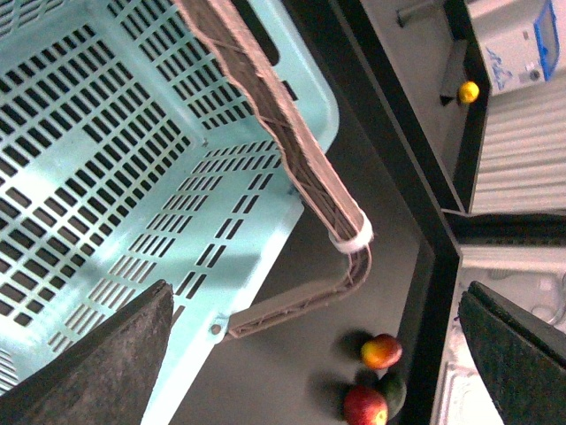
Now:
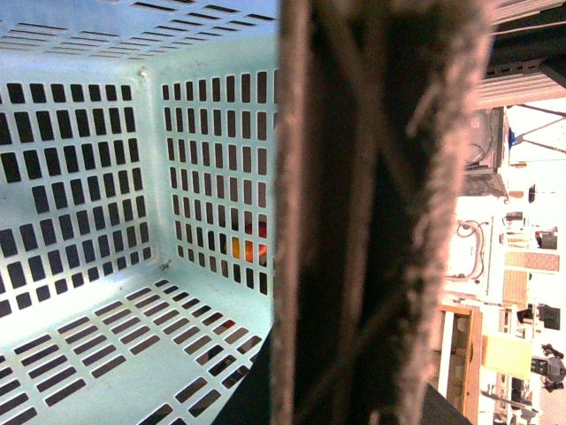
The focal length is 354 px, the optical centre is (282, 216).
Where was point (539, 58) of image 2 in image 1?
out of view
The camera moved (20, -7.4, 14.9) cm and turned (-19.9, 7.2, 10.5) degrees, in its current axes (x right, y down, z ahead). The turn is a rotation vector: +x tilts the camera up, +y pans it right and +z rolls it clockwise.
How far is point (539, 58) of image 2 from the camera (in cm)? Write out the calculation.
Match in image 1: out of view, so can't triangulate
Estimated depth ~ 67.3 cm
